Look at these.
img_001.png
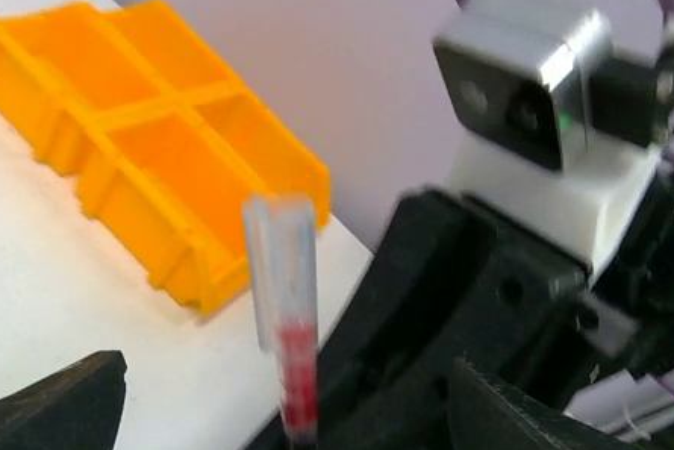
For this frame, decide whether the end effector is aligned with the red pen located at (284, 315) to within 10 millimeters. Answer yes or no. No
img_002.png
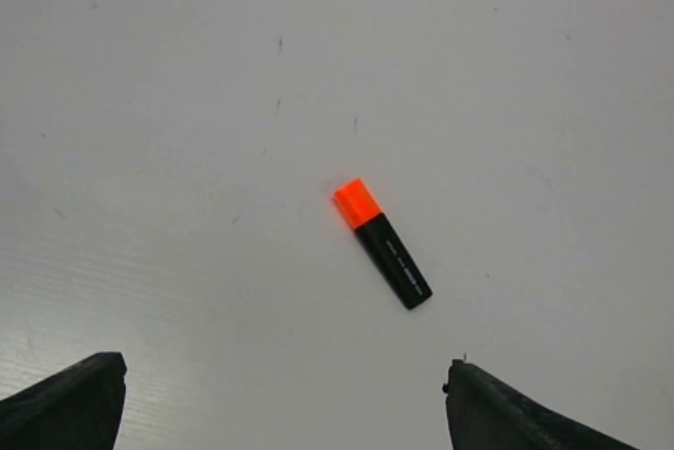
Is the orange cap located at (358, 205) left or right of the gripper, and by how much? Right 42 millimeters
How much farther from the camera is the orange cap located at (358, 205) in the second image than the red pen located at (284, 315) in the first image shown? 303 millimeters
